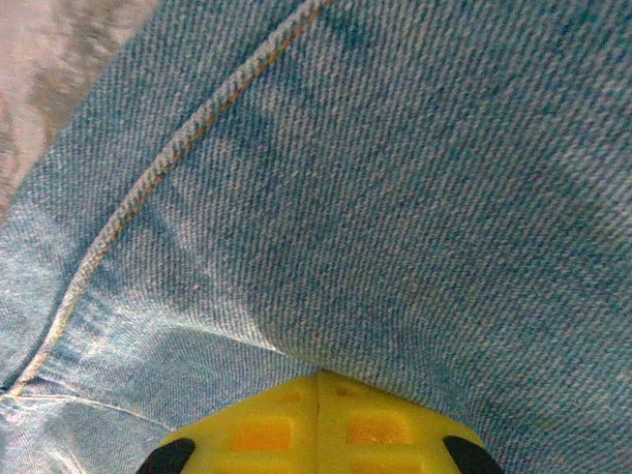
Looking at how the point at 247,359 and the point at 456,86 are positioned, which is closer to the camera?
the point at 456,86

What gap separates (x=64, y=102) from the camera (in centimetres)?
8.9

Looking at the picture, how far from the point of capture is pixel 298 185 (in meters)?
0.075

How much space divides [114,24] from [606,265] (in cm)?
9.6

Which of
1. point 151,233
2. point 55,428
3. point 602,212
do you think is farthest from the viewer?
point 55,428

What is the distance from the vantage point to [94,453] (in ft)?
0.458

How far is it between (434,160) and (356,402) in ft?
0.150

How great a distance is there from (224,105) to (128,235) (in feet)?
0.129

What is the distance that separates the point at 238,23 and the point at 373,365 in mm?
67

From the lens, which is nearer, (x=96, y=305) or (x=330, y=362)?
(x=330, y=362)

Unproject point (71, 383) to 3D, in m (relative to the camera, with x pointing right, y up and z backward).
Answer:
(-0.076, -0.046, -0.124)

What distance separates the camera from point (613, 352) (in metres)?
0.069

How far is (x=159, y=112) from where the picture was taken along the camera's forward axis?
0.257 feet

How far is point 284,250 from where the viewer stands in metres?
0.080

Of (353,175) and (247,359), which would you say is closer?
(353,175)

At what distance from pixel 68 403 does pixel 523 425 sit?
0.443 ft

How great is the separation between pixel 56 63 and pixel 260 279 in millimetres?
63

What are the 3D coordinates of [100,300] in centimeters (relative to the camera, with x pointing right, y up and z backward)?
(-5.5, -1.6, -10.2)

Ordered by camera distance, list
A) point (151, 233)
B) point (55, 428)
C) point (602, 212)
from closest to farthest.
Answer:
point (602, 212), point (151, 233), point (55, 428)

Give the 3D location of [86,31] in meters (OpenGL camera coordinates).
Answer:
(-0.045, 0.040, -0.078)

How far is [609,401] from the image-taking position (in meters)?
0.071

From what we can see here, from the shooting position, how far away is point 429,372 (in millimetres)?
77

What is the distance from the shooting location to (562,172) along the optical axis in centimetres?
6.2
